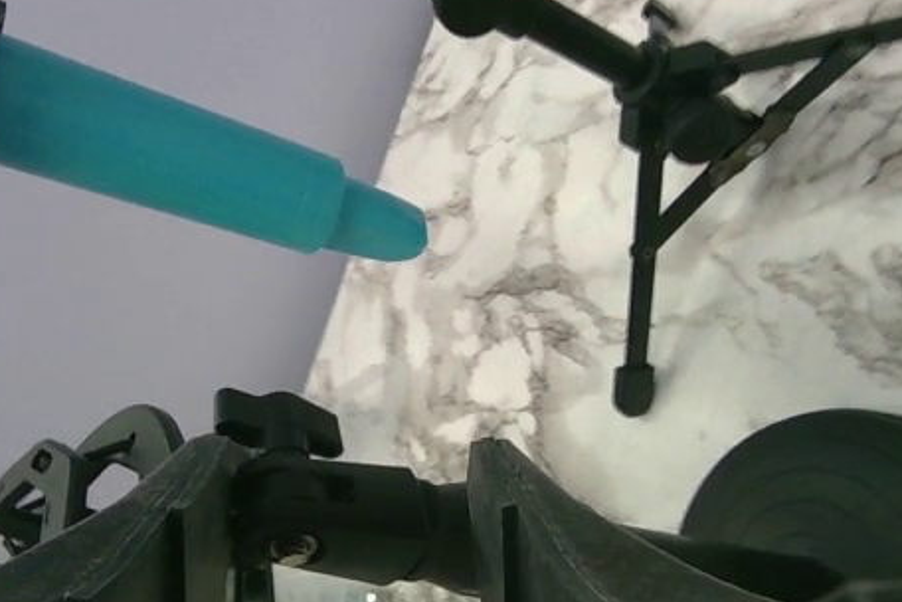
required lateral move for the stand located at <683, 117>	right
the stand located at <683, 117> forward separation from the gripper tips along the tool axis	138 mm
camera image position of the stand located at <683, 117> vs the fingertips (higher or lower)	higher
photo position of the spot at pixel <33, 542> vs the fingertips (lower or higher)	lower
